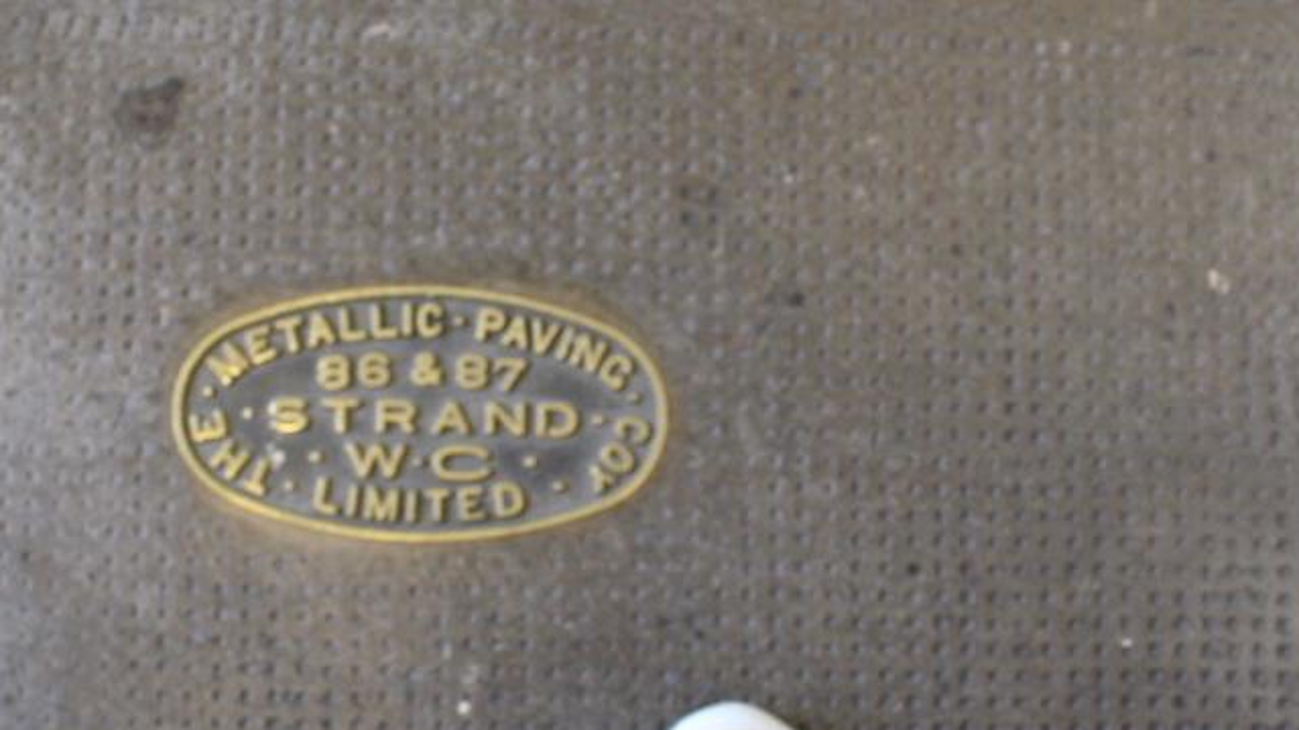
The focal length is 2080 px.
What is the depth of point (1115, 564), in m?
1.086
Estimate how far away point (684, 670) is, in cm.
107.8
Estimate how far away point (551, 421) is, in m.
1.074
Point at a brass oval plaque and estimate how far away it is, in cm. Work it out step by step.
Position in the image: (421, 411)
Endpoints: (173, 407), (665, 415)
Apparent size = √((665 − 173)² + (415 − 407)²) = 492 px
Physical size ≈ 25.4 cm
Distance from the camera = focal length × physical size ÷ apparent size = 2080 × 25.4 ÷ 492 = 107.4 cm
